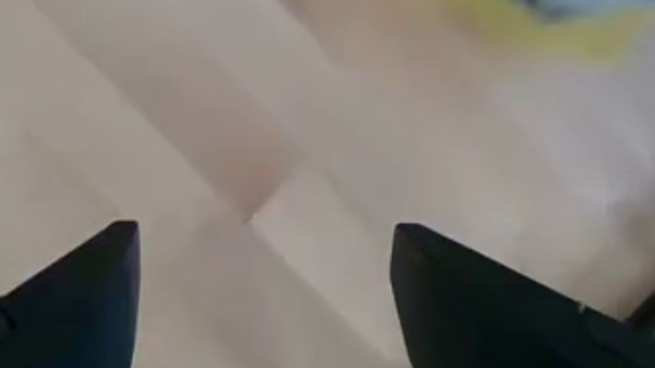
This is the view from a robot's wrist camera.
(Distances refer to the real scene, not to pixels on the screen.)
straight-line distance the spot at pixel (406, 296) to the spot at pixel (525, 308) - 0.027 meters
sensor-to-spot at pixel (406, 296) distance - 0.105 meters
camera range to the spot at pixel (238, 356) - 0.357 meters
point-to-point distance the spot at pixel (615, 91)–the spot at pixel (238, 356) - 0.251 meters
